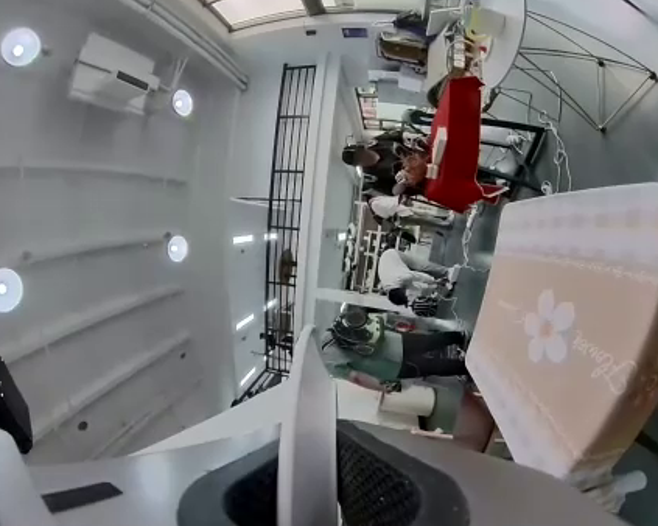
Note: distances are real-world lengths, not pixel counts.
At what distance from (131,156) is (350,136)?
4.145 meters

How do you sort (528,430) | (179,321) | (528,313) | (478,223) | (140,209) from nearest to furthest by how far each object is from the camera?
1. (528,430)
2. (528,313)
3. (478,223)
4. (140,209)
5. (179,321)

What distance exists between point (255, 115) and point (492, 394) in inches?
203.20

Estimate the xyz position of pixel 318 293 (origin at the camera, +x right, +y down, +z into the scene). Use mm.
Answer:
(-198, 544, 4237)

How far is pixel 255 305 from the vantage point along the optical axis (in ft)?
20.213

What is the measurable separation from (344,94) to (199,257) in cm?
426.4

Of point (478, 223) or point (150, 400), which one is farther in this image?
point (150, 400)

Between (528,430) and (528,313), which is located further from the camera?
(528,313)

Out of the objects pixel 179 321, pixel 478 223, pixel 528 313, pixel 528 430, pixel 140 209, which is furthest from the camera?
pixel 179 321

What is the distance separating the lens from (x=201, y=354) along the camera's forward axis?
4.860m

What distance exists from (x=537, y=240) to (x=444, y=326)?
245.9 centimetres

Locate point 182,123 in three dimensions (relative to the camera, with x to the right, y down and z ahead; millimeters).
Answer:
(-2710, -2723, 3863)

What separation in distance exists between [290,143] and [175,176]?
7.331 ft

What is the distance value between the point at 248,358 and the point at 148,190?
4570mm

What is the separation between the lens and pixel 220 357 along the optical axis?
4855 mm

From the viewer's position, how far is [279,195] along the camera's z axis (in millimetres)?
4242

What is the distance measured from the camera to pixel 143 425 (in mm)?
3272

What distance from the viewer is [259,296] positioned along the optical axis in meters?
6.261

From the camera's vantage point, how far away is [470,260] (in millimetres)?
2224

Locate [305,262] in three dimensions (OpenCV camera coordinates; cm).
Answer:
(-41.3, -2.0, 419.2)

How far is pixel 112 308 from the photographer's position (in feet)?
10.174

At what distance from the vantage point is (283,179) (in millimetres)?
4267

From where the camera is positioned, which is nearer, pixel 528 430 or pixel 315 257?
pixel 528 430
